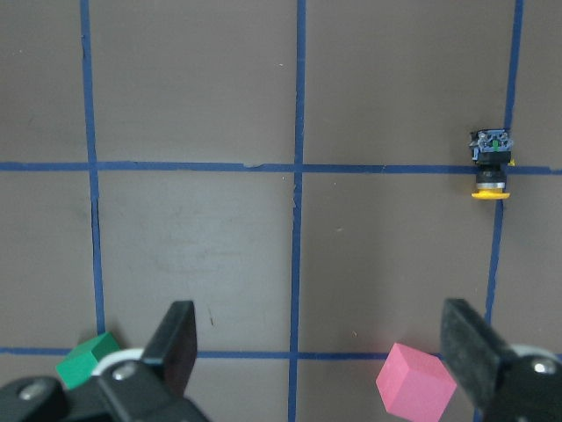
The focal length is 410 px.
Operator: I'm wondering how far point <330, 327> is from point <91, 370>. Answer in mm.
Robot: Approx. 282 millimetres.
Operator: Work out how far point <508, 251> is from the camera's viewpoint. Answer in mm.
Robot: Approx. 497 millimetres.
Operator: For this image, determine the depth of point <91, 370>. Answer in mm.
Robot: Approx. 465 millimetres.
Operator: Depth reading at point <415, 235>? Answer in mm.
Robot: Approx. 494 millimetres.
